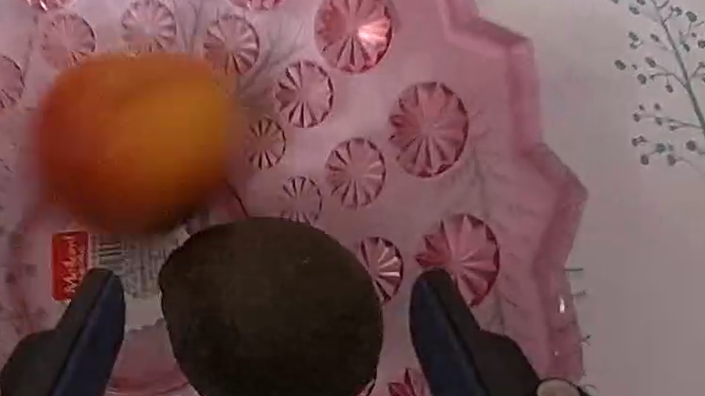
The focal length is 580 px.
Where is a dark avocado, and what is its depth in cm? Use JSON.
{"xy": [268, 329], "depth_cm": 13.6}
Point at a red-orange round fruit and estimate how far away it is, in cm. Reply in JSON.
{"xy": [137, 141], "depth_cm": 16.3}
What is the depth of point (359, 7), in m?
0.189
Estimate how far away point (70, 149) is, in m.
0.165
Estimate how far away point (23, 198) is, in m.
0.217
